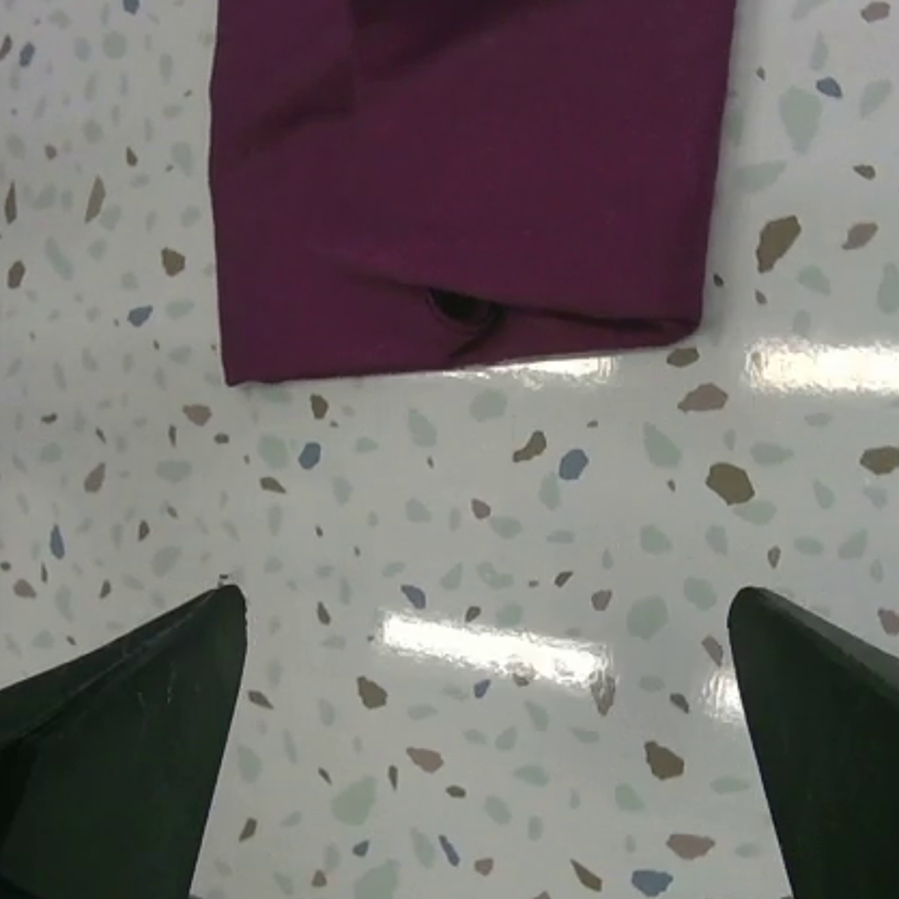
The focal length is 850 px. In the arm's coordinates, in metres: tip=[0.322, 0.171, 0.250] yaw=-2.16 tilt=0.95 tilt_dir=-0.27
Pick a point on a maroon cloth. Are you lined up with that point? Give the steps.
Maroon cloth: pixel (493, 140)
Where the gripper would land if lowered straight down: (715, 549)
Gap right in the picture ≈ -0.095 m
Gap up in the picture ≈ 0.185 m
Picture right, in the arm's axes = (cos(yaw), sin(yaw)) = (cos(-2.16), sin(-2.16)) = (-0.556, -0.831)
Picture up, in the arm's axes = (-sin(yaw), cos(yaw)) = (0.831, -0.556)
Move = gap right · picture right + gap up · picture up = -0.095 · (-0.556, -0.831) + 0.185 · (0.831, -0.556) = (0.207, -0.024) m
Target = tip + move = (0.322, 0.171) + (0.207, -0.024) = (0.529, 0.147) m
Length of the move = √(0.207² + (-0.024)²) = 0.208 m
Lined up (within 0.02 m)? 0.208 ≥ 0.02, so no
